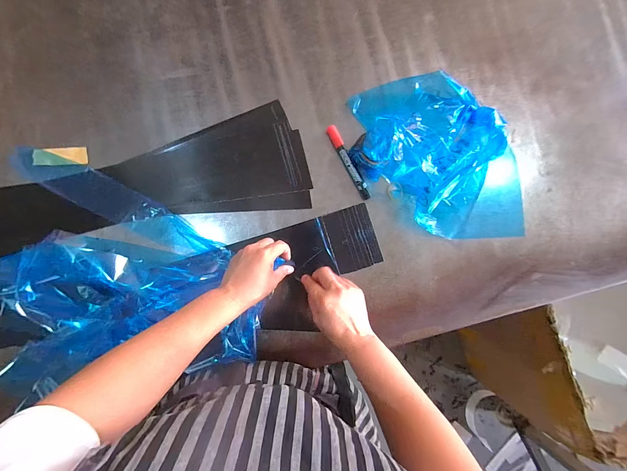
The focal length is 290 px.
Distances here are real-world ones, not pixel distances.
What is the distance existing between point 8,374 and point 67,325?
115 millimetres

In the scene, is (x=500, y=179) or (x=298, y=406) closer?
(x=298, y=406)

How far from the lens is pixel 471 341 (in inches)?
51.56

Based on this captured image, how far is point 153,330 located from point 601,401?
152.0 cm

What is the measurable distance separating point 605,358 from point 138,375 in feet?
4.682

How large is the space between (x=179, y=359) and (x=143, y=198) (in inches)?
11.00

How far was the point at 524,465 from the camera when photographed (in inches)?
53.10

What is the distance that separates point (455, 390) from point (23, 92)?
1760mm

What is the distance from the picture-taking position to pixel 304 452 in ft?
0.749

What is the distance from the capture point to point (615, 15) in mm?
578

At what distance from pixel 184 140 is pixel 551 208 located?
2.216 ft

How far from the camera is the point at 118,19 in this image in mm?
487

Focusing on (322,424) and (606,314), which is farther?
(606,314)

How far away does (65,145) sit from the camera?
1.565 feet

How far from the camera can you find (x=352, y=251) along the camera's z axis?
49.6 cm

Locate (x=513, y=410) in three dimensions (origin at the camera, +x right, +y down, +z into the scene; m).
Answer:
(0.830, 0.724, 1.201)

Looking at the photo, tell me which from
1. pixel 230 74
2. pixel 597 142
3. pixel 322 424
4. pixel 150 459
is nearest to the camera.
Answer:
pixel 150 459

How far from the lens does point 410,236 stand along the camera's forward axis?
50.5 cm

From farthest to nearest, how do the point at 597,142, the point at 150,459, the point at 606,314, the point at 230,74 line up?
1. the point at 606,314
2. the point at 597,142
3. the point at 230,74
4. the point at 150,459

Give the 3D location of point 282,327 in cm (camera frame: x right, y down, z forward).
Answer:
(-5.3, 15.4, 48.7)

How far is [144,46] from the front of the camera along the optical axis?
0.488 metres

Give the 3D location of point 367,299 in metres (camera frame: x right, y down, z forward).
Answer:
(0.093, 0.110, 0.495)
